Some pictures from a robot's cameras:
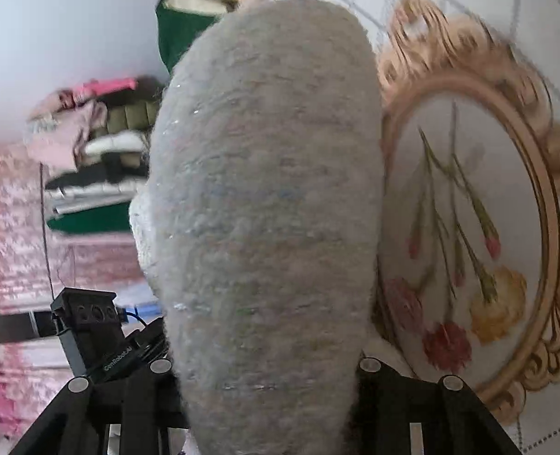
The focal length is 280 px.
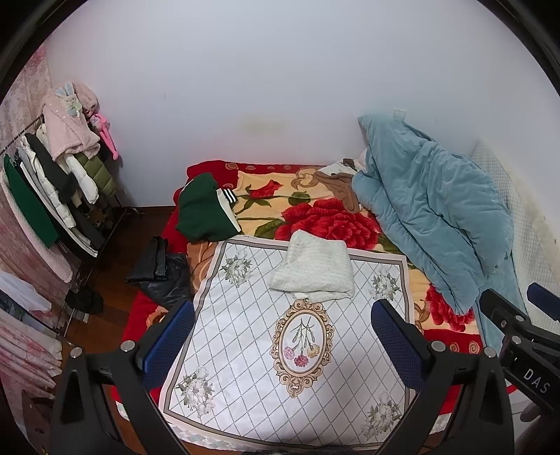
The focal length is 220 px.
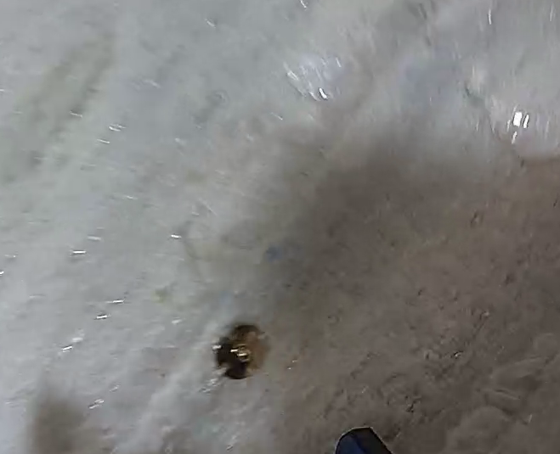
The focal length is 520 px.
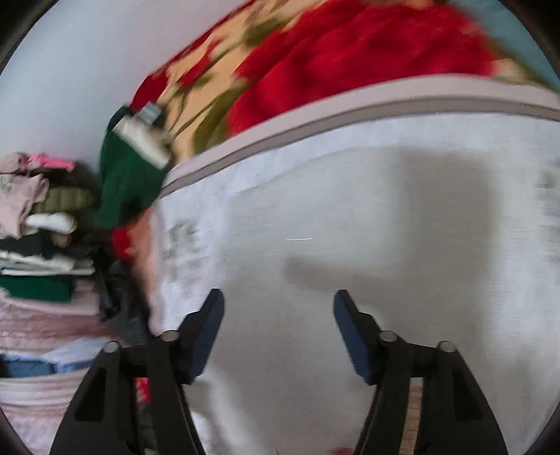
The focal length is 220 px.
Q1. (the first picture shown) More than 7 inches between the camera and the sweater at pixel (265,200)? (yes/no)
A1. no

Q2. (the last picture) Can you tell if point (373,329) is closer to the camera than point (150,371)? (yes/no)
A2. no

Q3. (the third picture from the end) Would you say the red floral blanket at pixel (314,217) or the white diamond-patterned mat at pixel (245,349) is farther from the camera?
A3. the red floral blanket

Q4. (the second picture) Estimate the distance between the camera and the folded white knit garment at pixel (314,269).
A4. around 28.5 inches

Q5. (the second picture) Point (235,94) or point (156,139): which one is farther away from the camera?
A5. point (156,139)

